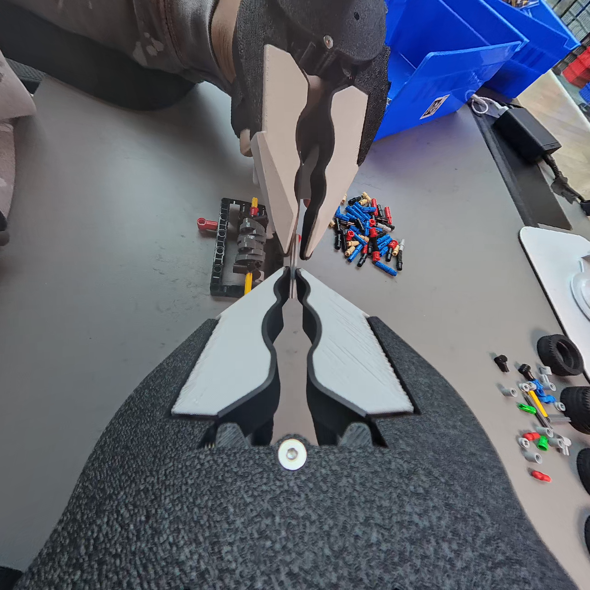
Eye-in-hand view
depth of the point at (128, 200) -> Estimated at 200 millimeters.
Estimate depth: the point at (36, 338). -> The camera is 150 millimeters from the point at (36, 338).
What's the spatial distance between the point at (71, 193) and the point at (347, 241)? -> The distance is about 233 millimeters.
Say the depth of the point at (347, 241). -> Roughly 248 millimeters from the viewpoint.
Let me know the depth of the point at (71, 193). -> I'd estimate 190 millimeters.
